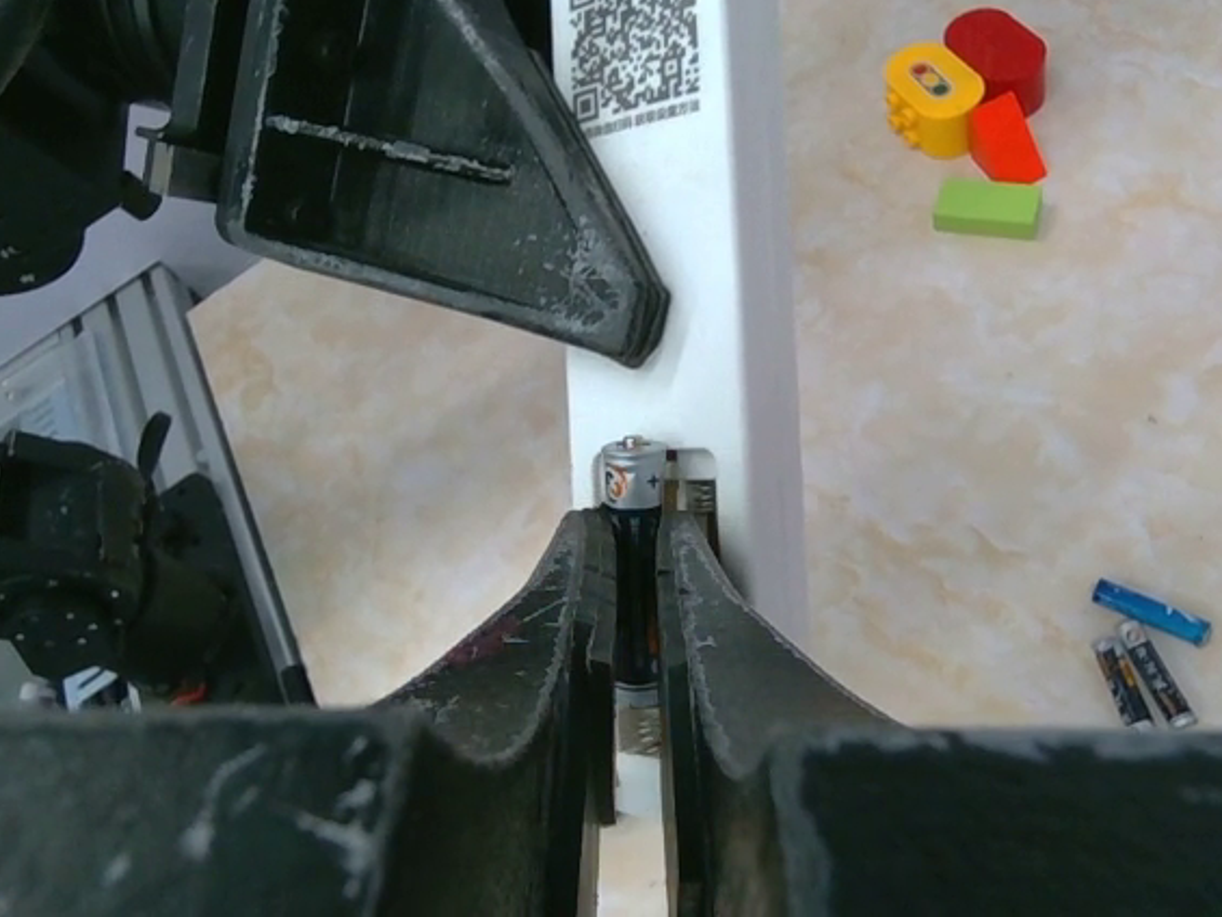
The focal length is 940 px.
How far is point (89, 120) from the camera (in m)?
0.24
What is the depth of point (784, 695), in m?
0.08
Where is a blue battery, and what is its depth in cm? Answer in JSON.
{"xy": [1117, 597], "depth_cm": 37.2}
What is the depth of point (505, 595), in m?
0.47
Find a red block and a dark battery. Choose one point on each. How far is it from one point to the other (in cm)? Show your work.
Red block: at (989, 40), depth: about 50.5 cm
Dark battery: at (1123, 688), depth: about 35.4 cm
Gap in the image plane: about 30.6 cm
Depth gap = 50.5 - 35.4 = 15.1 cm
Straight-line distance = sqrt(gap in the image plane^2 + depth gap^2) = sqrt(30.6^2 + 15.1^2) = 34.1 cm
